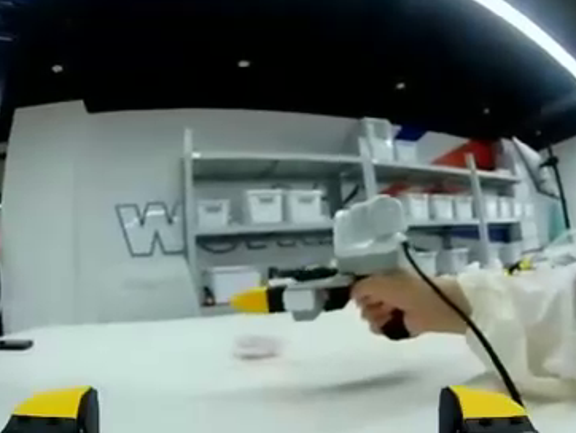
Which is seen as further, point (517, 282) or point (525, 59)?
point (525, 59)

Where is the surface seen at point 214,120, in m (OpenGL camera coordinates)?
(-0.738, 0.987, -3.283)

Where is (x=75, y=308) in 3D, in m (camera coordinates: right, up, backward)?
(-1.734, -0.721, -2.290)

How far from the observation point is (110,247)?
2.63 m

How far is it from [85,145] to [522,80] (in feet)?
16.04

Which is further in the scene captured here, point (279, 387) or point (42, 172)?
point (42, 172)

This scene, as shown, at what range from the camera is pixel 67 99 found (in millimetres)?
2620

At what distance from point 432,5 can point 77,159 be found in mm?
3392

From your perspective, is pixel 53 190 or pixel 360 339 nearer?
pixel 360 339

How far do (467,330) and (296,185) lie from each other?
10.078ft

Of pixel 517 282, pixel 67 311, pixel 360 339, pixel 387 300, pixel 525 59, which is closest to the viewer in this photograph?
pixel 517 282

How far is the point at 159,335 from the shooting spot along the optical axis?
2.606ft

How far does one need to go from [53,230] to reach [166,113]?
1.56 meters

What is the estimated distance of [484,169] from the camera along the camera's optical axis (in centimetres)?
471.8

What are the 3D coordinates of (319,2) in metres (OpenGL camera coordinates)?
(0.261, 1.662, -2.231)

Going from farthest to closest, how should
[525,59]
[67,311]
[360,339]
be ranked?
[525,59], [67,311], [360,339]

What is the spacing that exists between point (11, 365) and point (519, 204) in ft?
16.68

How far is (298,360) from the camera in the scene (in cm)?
44.7

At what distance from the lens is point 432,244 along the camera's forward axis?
12.412 feet

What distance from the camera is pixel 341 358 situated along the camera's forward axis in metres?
0.43

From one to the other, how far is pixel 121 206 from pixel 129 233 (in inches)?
10.17

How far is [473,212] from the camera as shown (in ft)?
11.76

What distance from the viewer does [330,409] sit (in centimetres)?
25.5
